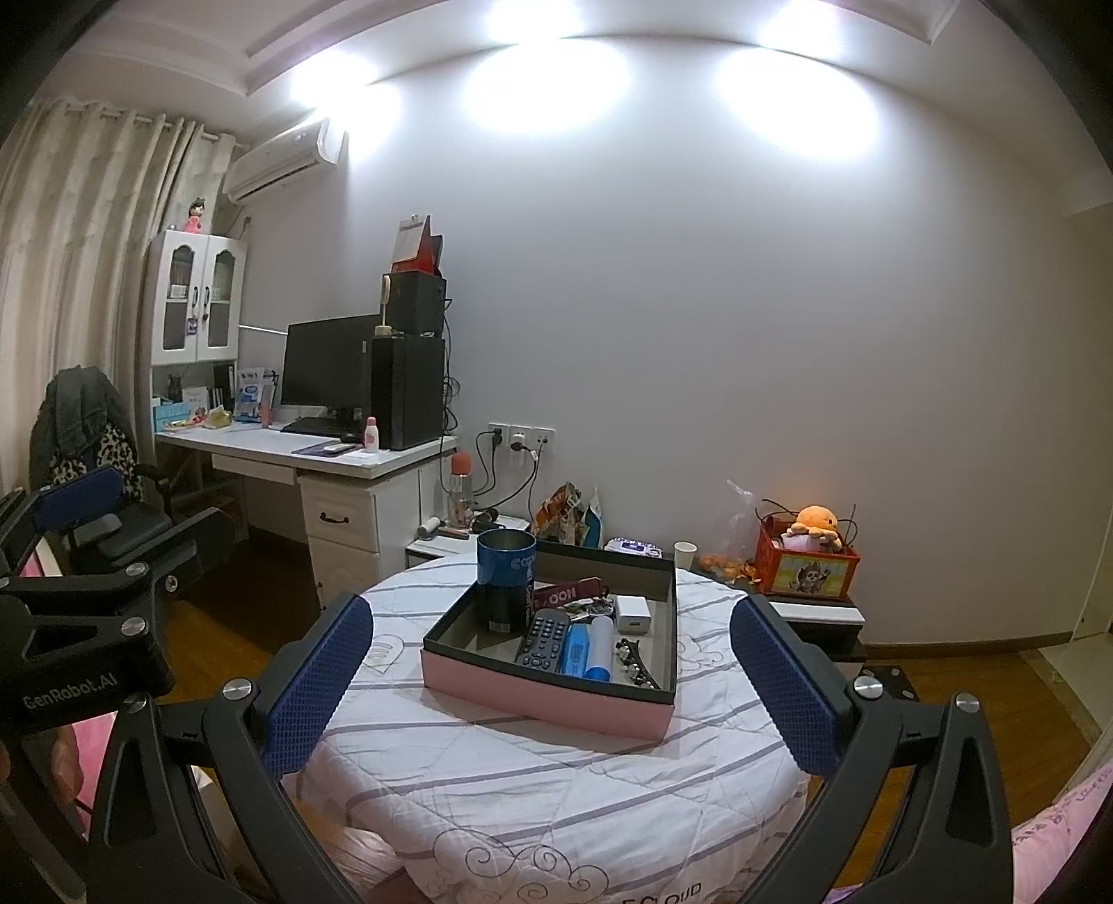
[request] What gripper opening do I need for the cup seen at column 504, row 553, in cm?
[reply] 6.1 cm wide.
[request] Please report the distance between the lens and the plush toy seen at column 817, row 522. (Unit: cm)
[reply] Looks like 117.4 cm.
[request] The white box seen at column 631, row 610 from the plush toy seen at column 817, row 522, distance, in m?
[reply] 1.015 m
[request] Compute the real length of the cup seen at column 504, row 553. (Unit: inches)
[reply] around 4.7 in
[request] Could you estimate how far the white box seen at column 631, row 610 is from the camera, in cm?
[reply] I'd estimate 49.9 cm.
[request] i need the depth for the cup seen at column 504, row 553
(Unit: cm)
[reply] Depth: 43.4 cm.
